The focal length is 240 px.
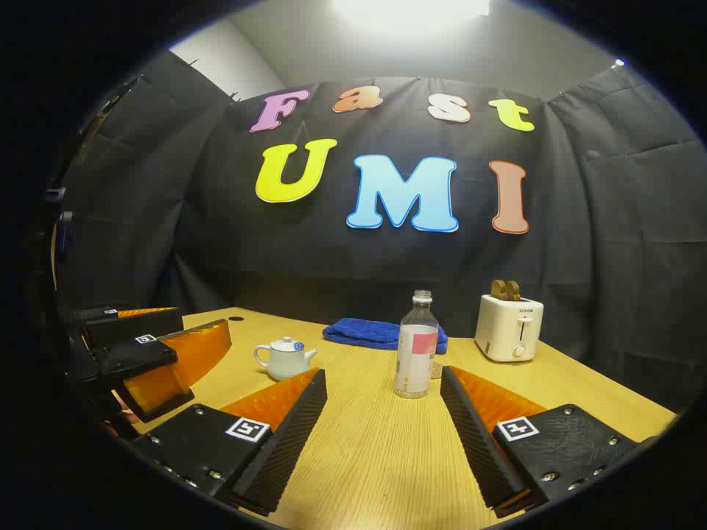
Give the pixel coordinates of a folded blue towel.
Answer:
(371, 333)

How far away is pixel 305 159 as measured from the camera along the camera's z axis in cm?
79.4

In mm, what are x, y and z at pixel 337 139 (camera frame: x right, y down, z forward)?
(-78, -548, 785)

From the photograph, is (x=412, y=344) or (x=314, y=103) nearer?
(x=412, y=344)

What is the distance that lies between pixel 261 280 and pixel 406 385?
67.1cm

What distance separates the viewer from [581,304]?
1.730 feet

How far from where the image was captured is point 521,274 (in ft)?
2.031

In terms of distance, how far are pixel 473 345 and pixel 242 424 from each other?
0.657 m

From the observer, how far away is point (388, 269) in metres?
0.706

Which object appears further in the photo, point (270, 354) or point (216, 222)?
point (216, 222)

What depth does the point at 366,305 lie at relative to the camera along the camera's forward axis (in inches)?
28.52

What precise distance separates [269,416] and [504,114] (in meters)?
1.236

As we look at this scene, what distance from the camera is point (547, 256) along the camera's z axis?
593mm

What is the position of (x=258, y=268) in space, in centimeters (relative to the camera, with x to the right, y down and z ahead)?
(-35.0, 1.2, 80.8)

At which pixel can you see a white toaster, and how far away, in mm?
(508,327), 407 mm

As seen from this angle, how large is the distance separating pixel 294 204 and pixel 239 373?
63.6 cm

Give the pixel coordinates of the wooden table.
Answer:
[367,456]

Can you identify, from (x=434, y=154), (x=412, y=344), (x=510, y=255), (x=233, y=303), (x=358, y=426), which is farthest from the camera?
(x=233, y=303)

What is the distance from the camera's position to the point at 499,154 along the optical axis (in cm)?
66.0

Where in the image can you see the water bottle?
(416,353)

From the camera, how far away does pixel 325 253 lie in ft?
2.458
